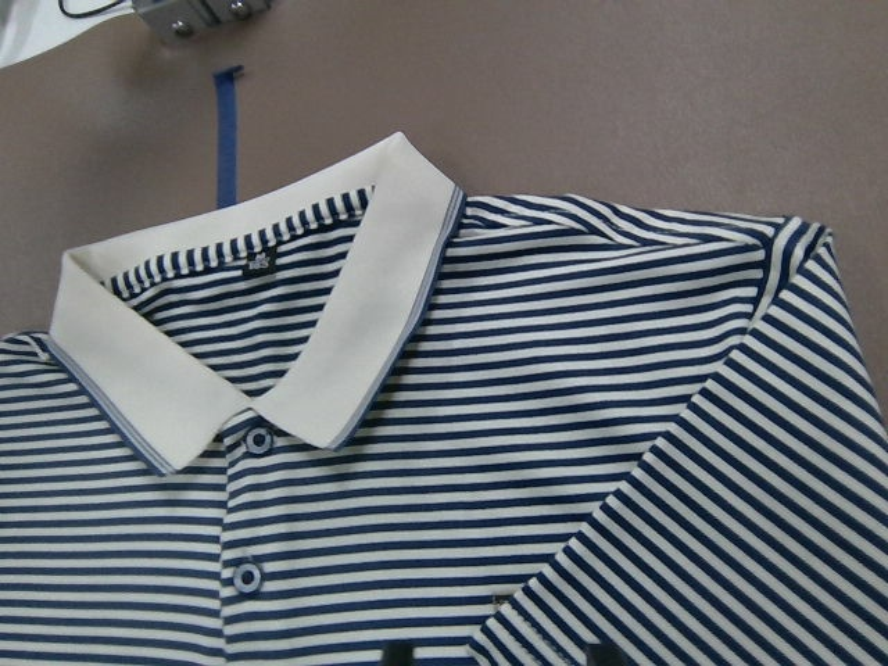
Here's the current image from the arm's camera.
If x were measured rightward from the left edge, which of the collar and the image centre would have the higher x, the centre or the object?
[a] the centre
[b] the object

a

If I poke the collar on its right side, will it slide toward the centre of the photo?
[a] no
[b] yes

a

